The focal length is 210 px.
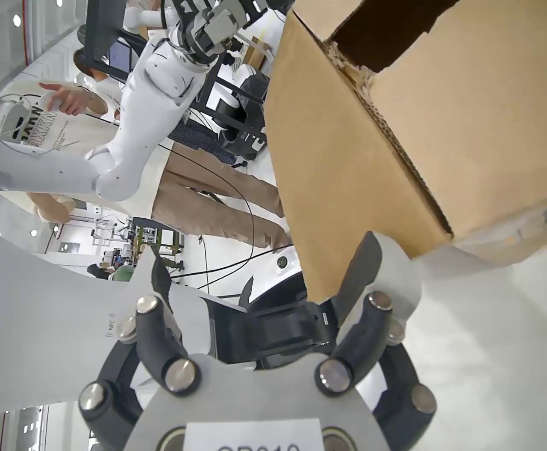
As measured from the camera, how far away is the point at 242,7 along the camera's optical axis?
0.257m

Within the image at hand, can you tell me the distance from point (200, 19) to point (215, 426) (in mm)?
398

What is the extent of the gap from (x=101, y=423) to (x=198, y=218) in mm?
836

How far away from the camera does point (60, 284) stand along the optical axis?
1.036ft

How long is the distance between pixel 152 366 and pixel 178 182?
86.2 centimetres

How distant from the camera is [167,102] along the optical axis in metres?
0.405

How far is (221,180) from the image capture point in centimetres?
92.7

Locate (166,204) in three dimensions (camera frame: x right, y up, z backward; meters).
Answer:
(-0.389, 0.077, -0.794)

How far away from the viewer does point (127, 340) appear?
0.245 ft

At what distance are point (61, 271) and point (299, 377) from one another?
43.9 centimetres

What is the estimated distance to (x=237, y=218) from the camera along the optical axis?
963mm

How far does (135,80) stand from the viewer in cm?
37.0

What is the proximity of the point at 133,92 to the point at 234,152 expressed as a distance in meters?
1.275

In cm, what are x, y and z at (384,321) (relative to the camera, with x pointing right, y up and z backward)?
(3.9, -3.2, -6.8)

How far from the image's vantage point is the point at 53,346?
10.89 inches

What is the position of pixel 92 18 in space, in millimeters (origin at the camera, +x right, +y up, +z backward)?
(-422, 505, -433)

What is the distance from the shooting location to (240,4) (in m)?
0.255
